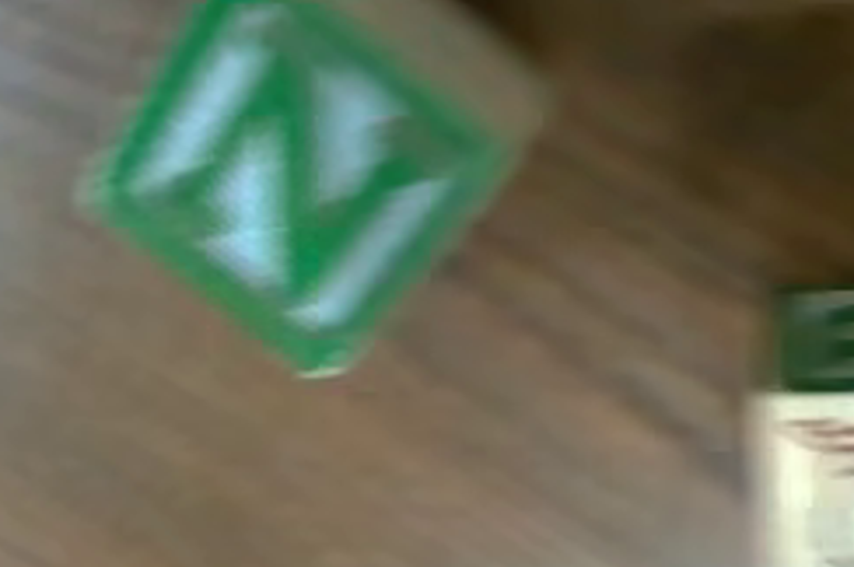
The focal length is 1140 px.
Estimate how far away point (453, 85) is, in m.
0.105
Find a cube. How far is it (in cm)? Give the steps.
Pixel: (341, 113)
Edges: (179, 33), (451, 243)
Size in pixels = sqrt((451 - 179)^2 + (243 - 33)^2) = 344 px
True size ≈ 3.1 cm
Depth = focal length * true size / size in pixels = 1140 * 3.1 / 344 = 10.3 cm
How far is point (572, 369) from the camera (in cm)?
13.9
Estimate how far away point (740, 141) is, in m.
0.123
